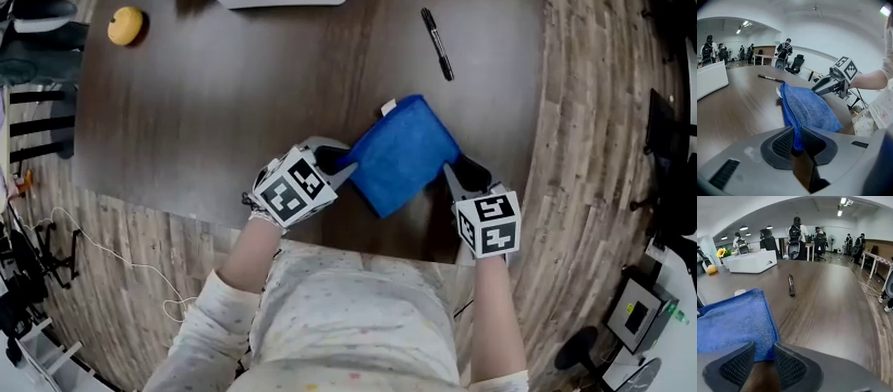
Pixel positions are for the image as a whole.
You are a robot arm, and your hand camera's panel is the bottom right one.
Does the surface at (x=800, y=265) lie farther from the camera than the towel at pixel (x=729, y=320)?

yes

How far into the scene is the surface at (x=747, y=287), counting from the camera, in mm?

approximately 262 mm

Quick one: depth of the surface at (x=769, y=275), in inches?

approximately 14.0 in

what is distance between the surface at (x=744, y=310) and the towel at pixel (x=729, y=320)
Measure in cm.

approximately 3.4 cm

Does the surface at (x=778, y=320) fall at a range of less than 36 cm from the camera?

yes

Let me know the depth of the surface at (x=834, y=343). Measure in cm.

approximately 12.4 cm

